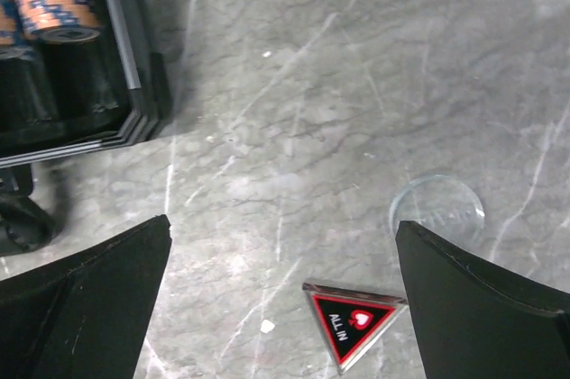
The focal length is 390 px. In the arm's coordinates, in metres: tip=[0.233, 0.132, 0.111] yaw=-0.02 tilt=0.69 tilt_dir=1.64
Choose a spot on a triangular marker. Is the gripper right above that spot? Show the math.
Triangular marker: pixel (354, 314)
Going straight down, the gripper lands at: (300, 177)
Error right in the picture ≈ 0.037 m
Error up in the picture ≈ -0.092 m
Picture right, in the arm's axes = (cos(yaw), sin(yaw)) = (cos(-0.02), sin(-0.02)) = (1.000, -0.020)
Picture up, in the arm's axes = (-sin(yaw), cos(yaw)) = (0.020, 1.000)
Move = error right × picture right + error up × picture up = 0.037 × (1.000, -0.020) + (-0.092) × (0.020, 1.000) = (0.035, -0.093) m
Goal = tip + move = (0.233, 0.132) + (0.035, -0.093) = (0.268, 0.039) m
Length of the move = √(0.035² + (-0.093)²) = 0.099 m
Lined up (within 0.02 m)? 0.099 ≥ 0.02, so no
